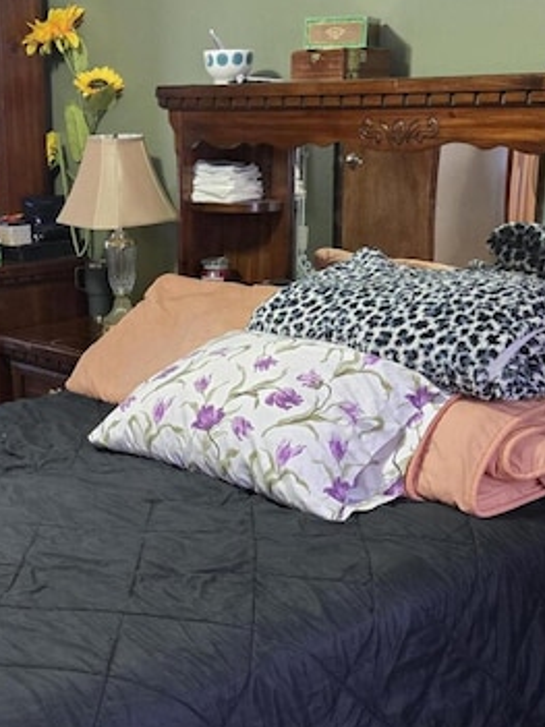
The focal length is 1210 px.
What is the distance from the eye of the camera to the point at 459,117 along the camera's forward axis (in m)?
2.82

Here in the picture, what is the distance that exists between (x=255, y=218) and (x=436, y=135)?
0.77 metres

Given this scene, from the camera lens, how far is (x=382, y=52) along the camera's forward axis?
3.20 meters

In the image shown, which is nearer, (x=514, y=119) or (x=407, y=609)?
(x=407, y=609)

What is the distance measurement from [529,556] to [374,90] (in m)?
1.26

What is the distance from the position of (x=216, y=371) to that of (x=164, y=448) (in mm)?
192

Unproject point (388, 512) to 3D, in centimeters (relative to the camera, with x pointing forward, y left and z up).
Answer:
(226, -21, -28)

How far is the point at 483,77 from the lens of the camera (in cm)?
276

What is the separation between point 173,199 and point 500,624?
2.14 meters

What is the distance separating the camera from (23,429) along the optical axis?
2.78 meters

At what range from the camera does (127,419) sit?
2.59 metres

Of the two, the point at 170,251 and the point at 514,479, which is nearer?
the point at 514,479

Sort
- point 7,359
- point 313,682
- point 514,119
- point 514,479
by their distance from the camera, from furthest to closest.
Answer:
point 7,359
point 514,119
point 514,479
point 313,682

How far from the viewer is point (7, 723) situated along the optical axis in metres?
1.47

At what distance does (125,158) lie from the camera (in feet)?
11.8

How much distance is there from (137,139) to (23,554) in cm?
187

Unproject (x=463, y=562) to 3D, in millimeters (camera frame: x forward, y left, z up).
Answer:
(2103, -325, -343)

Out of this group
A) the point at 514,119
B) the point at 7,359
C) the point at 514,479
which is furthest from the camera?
the point at 7,359

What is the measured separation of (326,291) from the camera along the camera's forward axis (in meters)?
2.75

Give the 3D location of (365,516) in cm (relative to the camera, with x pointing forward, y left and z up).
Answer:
(223, -17, -28)

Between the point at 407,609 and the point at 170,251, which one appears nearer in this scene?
the point at 407,609

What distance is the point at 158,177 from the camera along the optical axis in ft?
12.9

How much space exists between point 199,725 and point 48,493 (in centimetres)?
81
